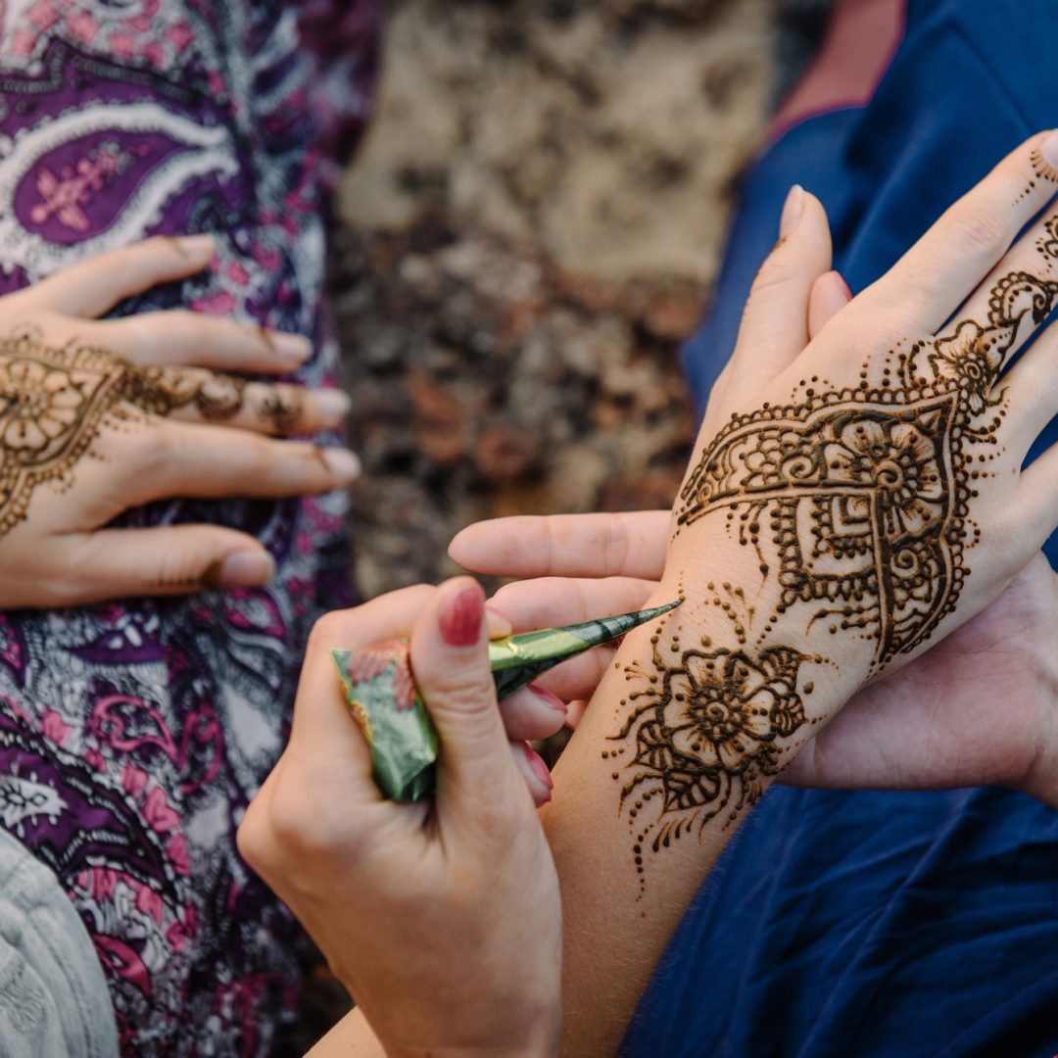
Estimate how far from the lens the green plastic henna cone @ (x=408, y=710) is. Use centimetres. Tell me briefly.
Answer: Roughly 44.4 cm.
